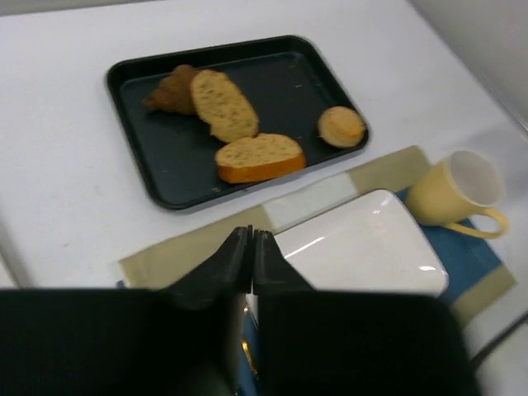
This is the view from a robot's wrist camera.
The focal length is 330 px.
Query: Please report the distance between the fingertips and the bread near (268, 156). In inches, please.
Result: The gap is 10.7 inches.
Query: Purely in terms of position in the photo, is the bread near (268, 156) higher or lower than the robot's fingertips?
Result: The bread near (268, 156) is higher in the photo.
